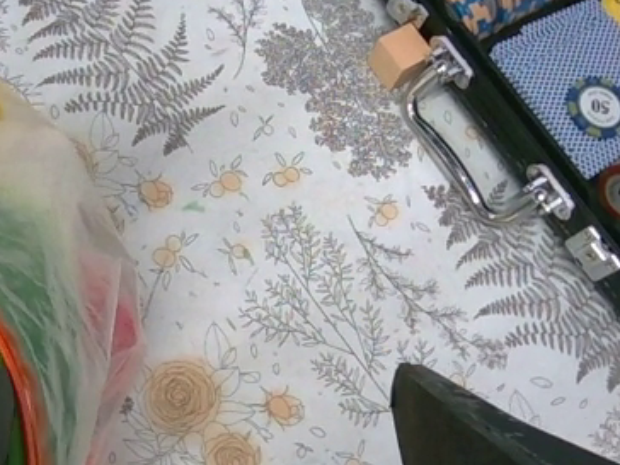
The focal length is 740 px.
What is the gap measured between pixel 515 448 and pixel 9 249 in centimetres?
13.7

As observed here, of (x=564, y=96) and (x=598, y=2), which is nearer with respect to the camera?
(x=564, y=96)

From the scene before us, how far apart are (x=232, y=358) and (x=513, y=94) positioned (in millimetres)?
218

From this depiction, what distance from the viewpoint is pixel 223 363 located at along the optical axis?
1.274ft

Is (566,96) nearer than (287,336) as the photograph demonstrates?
No

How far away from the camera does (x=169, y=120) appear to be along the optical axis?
0.433 meters

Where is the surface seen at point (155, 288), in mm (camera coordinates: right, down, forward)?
(-84, 31, 394)

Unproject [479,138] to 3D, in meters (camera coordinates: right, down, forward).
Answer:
(0.102, -0.056, 0.477)

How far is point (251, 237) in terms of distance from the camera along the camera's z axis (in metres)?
0.418

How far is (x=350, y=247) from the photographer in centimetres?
43.0

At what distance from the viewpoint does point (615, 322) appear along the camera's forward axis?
453 mm

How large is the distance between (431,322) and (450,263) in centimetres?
3.9

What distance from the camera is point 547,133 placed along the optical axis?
0.439 metres

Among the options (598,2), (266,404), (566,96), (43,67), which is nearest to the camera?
(266,404)

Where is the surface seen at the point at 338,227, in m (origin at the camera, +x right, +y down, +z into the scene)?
(0.015, -0.002, 0.433)

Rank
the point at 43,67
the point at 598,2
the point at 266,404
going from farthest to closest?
the point at 598,2 → the point at 43,67 → the point at 266,404

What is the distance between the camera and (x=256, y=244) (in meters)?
0.418

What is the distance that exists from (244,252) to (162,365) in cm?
7.9

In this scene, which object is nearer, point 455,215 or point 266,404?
point 266,404

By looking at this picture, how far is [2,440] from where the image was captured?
0.441 feet

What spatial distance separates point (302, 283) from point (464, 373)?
4.02 inches

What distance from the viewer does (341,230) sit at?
43.3cm

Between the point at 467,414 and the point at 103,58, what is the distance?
380 mm
